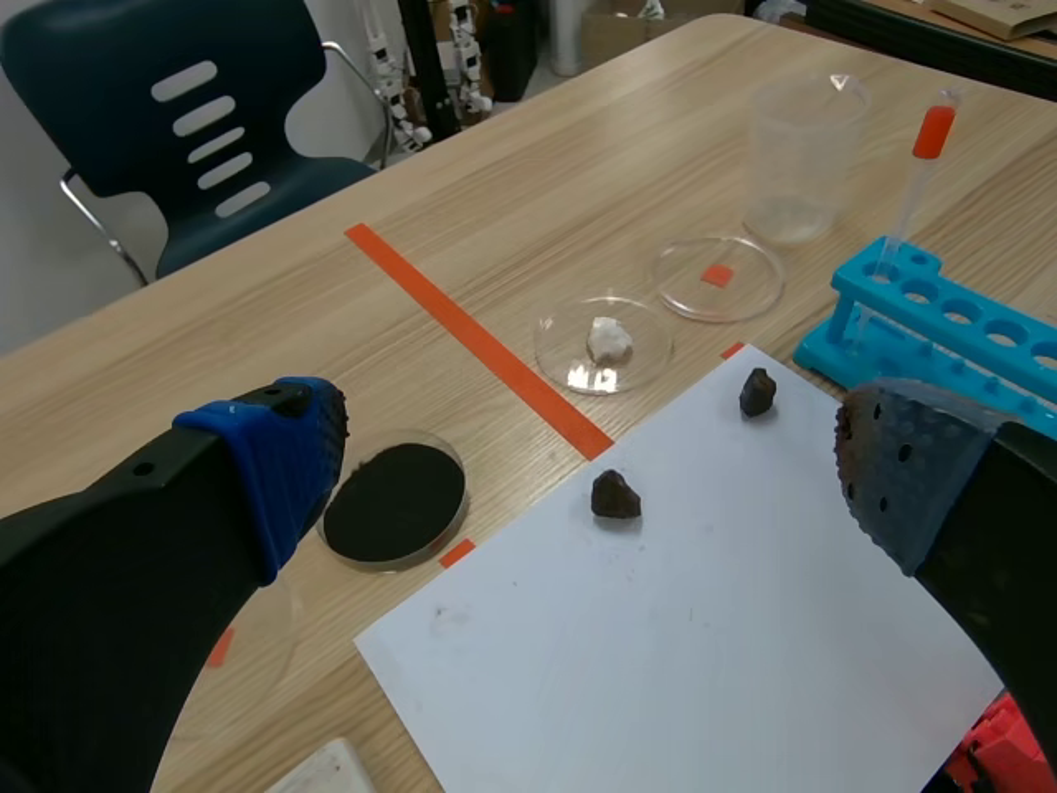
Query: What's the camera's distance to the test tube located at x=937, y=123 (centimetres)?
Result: 29.3
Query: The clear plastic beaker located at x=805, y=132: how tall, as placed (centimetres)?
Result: 9.6
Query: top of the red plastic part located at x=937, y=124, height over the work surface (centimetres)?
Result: 15.5
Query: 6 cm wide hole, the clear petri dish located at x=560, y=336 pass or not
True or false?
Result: False.
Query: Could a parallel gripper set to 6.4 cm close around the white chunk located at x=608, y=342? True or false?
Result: True.
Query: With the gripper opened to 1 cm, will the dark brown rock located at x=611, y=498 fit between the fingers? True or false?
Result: False.
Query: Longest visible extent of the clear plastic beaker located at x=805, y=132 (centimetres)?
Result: 11.3
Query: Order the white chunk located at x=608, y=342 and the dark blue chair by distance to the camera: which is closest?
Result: white chunk
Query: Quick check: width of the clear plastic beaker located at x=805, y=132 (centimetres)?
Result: 6.6
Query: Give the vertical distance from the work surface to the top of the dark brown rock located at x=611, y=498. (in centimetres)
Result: 1.9
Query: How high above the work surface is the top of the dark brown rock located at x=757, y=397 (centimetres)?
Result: 2.2
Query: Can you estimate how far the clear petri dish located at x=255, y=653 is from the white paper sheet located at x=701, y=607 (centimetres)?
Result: 22.4
